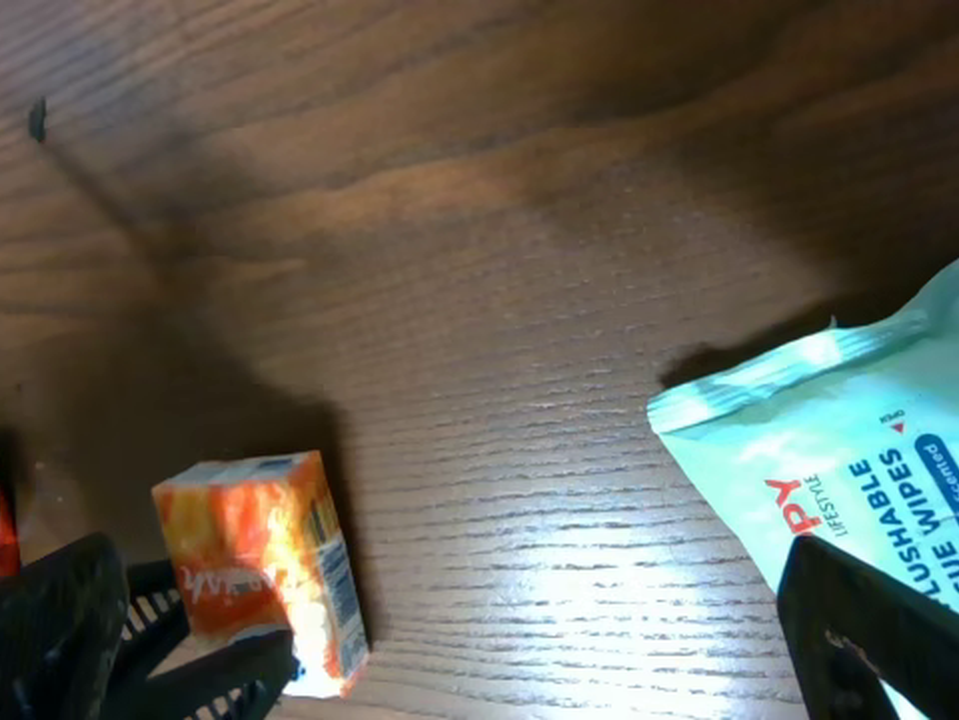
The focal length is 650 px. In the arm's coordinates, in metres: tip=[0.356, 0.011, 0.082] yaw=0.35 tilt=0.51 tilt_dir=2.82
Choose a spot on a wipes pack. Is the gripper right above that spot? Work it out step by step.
Wipes pack: pixel (888, 439)
Spot straight below the gripper: (584, 446)
Error right in the image ≈ 0.067 m
Error up in the image ≈ 0.014 m
Image right, in the arm's axes = (cos(yaw), sin(yaw)) = (cos(0.35), sin(0.35)) = (0.939, 0.343)
Image up, in the arm's axes = (-sin(yaw), cos(yaw)) = (-0.343, 0.939)
Move = error right · image right + error up · image up = 0.067 · (0.939, 0.343) + 0.014 · (-0.343, 0.939) = (0.058, 0.036) m
New position = tip + move = (0.356, 0.011) + (0.058, 0.036) = (0.414, 0.047) m
Distance to move = √(0.058² + 0.036²) = 0.068 m
Lined up (within 0.02 m)? 0.068 ≥ 0.02, so no
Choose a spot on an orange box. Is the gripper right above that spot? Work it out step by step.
Orange box: pixel (248, 527)
Spot straight below the gripper: (584, 446)
Error right in the image ≈ -0.096 m
Error up in the image ≈ -0.029 m
Image right, in the arm's axes = (cos(yaw), sin(yaw)) = (cos(0.35), sin(0.35)) = (0.939, 0.343)
Image up, in the arm's axes = (-sin(yaw), cos(yaw)) = (-0.343, 0.939)
Move = error right · image right + error up · image up = -0.096 · (0.939, 0.343) + (-0.029) · (-0.343, 0.939) = (-0.080, -0.060) m
New position = tip + move = (0.356, 0.011) + (-0.080, -0.060) = (0.276, -0.049) m
Distance to move = √((-0.080)² + (-0.060)²) = 0.100 m
Lined up (within 0.02 m)? 0.100 ≥ 0.02, so no
